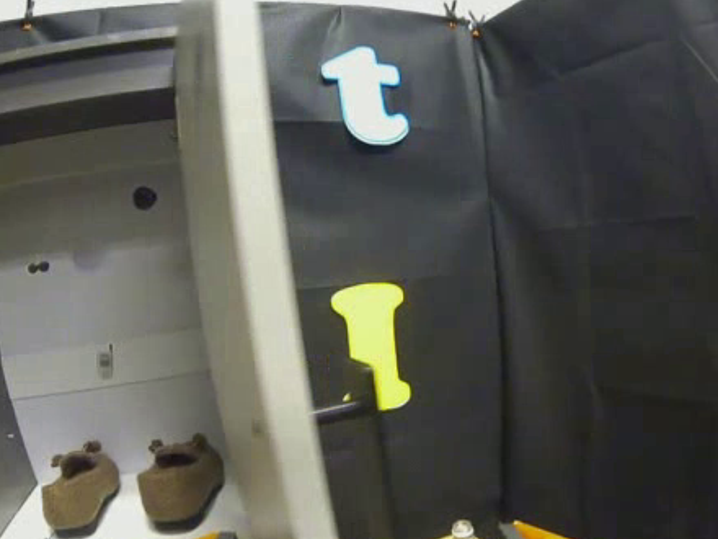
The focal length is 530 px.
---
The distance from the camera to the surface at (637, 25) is 78.1 centimeters.
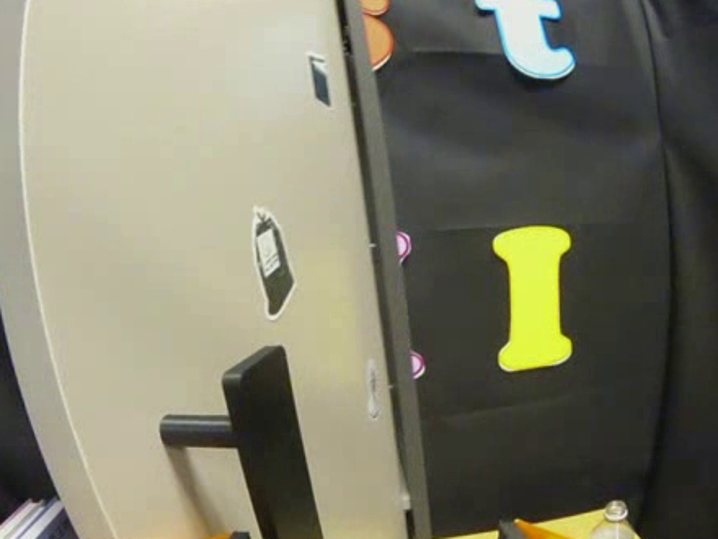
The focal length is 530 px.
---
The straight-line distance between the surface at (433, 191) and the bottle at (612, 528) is 70.8 centimeters.
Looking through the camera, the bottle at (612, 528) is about 54.4 centimeters away.
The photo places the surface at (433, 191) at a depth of 97.2 centimeters.
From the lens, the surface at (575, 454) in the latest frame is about 101.9 centimeters away.
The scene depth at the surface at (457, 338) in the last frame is 99.5 centimeters.
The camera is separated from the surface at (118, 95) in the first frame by 56.6 centimeters.
